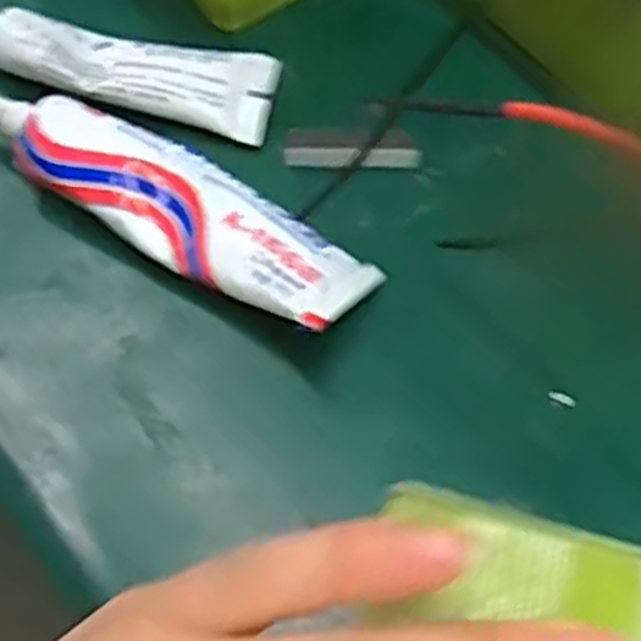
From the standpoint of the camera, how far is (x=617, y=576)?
16.1 centimetres

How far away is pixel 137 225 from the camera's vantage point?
349 mm

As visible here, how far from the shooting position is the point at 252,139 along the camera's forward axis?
1.272 ft

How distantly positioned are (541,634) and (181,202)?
234 millimetres

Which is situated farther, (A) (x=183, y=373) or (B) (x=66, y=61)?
(B) (x=66, y=61)

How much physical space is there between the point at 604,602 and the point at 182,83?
11.32 inches

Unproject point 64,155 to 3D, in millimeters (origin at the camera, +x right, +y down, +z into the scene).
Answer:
(-94, -60, 356)

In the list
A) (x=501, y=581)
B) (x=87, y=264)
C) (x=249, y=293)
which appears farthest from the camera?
(x=87, y=264)

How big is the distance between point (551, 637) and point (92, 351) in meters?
0.228

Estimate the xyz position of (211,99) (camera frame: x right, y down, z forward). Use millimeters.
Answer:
(-43, -88, 387)

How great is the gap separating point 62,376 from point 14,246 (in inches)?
2.50

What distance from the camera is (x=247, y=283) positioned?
12.90 inches

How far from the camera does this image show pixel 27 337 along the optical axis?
1.122 ft

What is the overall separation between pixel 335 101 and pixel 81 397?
159 millimetres

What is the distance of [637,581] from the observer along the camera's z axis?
160 mm

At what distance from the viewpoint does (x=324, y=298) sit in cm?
32.7

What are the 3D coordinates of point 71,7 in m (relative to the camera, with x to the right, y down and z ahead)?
(-0.116, -0.145, 0.454)

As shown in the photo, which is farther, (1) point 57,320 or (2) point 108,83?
(2) point 108,83

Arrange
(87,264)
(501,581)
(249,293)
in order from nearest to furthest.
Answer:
1. (501,581)
2. (249,293)
3. (87,264)

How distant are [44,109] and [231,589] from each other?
25.5 cm

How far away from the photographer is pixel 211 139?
0.386 metres

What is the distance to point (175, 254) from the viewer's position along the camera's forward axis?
345 mm

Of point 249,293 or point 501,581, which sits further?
point 249,293
